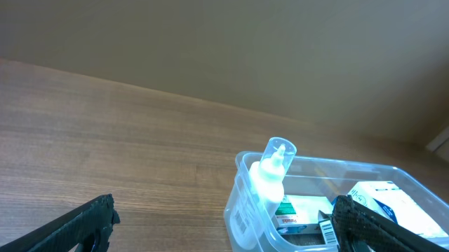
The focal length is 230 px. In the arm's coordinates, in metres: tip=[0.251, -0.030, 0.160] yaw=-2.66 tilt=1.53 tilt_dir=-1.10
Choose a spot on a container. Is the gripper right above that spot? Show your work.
Container: pixel (241, 210)
Spot straight below the gripper: below the image
Error right in the image ≈ 0.058 m
Error up in the image ≈ 0.114 m
Image right, in the arm's axes = (cos(yaw), sin(yaw)) = (cos(-2.66), sin(-2.66)) = (-0.886, -0.463)
Image up, in the arm's axes = (-sin(yaw), cos(yaw)) = (0.463, -0.886)
Move = error right × image right + error up × image up = 0.058 × (-0.886, -0.463) + 0.114 × (0.463, -0.886) = (0.001, -0.128) m
Goal = tip + move = (0.251, -0.030) + (0.001, -0.128) = (0.252, -0.158) m
Distance to move = √(0.001² + (-0.128)²) = 0.128 m
Lined up (within 0.02 m)? 0.128 ≥ 0.02, so no
